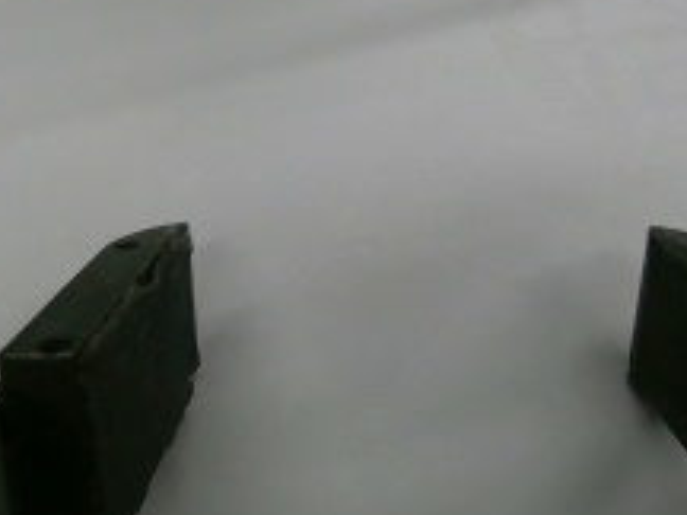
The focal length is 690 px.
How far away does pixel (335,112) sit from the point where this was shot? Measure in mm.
About 139 mm from the camera.

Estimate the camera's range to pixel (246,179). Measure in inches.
Its depth is about 5.2 in.

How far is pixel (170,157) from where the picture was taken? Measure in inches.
I'd say 5.3 in.

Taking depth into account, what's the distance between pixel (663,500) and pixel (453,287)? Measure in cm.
About 4.6 cm apart.

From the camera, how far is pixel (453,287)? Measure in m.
0.121 m, roughly.

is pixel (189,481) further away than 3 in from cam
yep

